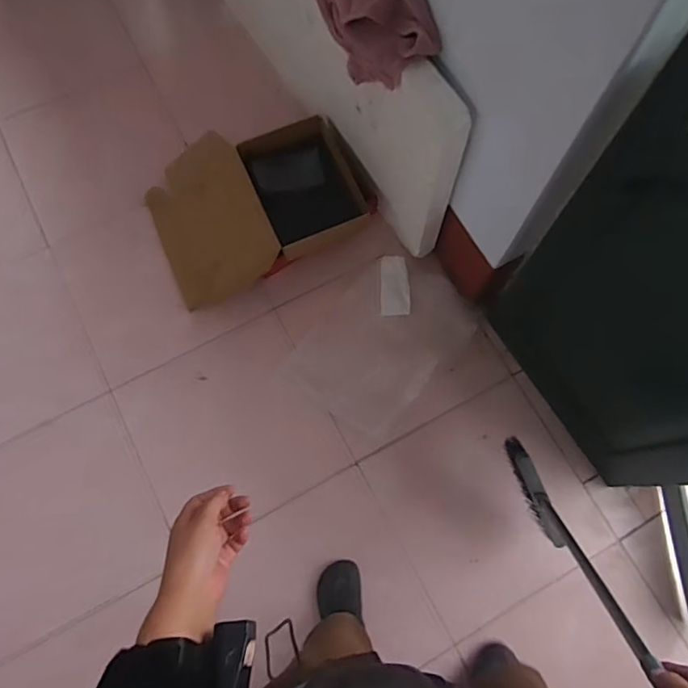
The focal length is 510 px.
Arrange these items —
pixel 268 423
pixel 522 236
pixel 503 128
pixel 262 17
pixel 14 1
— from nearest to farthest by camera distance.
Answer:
pixel 503 128, pixel 522 236, pixel 268 423, pixel 262 17, pixel 14 1

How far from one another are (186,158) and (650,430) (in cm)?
150.0

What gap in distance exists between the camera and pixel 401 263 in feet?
5.134

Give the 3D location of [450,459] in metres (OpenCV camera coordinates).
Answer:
(0.314, 0.338, 1.476)

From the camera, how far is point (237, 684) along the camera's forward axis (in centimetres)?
42.8

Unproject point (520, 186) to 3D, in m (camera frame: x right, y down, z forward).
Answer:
(0.356, -0.315, 1.014)

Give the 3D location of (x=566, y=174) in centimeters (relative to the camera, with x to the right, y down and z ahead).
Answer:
(38.6, -29.4, 87.0)

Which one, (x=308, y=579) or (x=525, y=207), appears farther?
(x=308, y=579)

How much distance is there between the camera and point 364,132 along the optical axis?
1.353 meters

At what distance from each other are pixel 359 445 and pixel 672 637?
1.004 metres

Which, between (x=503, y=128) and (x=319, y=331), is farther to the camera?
(x=319, y=331)

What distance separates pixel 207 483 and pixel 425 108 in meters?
1.087

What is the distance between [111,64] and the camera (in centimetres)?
189.3

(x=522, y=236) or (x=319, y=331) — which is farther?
(x=319, y=331)

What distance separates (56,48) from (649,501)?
2.550 m

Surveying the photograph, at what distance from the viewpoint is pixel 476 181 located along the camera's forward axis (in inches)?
45.88

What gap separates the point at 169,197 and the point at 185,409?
0.645 meters

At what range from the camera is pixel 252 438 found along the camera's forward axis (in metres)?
1.487

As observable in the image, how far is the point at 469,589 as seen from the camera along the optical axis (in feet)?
4.483

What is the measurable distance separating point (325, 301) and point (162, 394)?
0.541m

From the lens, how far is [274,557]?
1.382 m

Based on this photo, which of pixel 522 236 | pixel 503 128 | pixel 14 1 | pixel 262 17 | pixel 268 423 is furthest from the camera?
pixel 14 1

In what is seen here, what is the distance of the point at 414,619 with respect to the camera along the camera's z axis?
1.325 m
